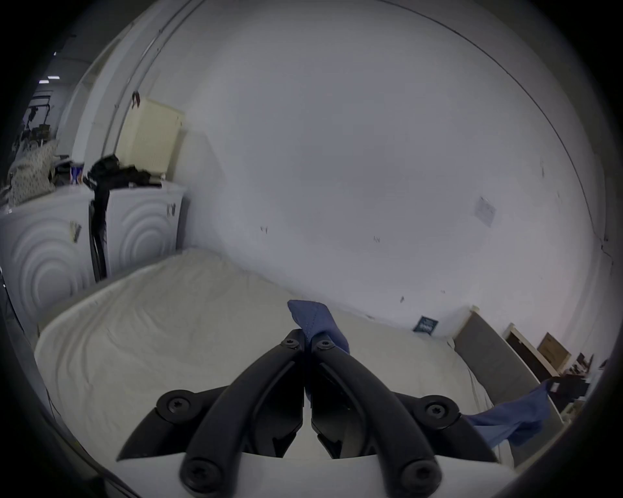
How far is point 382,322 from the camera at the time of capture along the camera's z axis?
3.732 feet

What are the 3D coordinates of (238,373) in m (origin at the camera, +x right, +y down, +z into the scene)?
(-0.226, 0.378, 0.456)

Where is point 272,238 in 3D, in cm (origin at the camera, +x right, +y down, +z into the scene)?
(-24.0, -7.2, 110.0)

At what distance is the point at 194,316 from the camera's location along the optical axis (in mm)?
576

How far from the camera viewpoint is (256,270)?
1.16 meters

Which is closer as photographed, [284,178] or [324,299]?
[284,178]

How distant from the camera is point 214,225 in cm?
113.7

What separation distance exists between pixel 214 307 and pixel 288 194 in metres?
0.71

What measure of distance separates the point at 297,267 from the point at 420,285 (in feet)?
2.62

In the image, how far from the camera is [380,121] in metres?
0.85

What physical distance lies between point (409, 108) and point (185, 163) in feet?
5.12

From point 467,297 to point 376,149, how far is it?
121.4cm

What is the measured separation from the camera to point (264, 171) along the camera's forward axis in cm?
101.0

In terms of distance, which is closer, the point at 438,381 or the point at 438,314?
the point at 438,381

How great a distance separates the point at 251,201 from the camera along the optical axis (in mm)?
1064

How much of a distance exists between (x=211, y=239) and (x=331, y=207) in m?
0.83

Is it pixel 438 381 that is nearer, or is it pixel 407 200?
pixel 438 381

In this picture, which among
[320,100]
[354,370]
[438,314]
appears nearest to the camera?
[354,370]

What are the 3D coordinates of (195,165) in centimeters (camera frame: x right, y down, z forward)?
(-82.0, -59.7, 105.4)

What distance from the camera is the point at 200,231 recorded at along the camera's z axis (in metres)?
1.16

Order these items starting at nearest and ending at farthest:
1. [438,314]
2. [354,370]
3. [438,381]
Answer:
[354,370] < [438,381] < [438,314]

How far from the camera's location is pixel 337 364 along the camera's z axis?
6.9 cm

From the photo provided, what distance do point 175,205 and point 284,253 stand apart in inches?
30.81
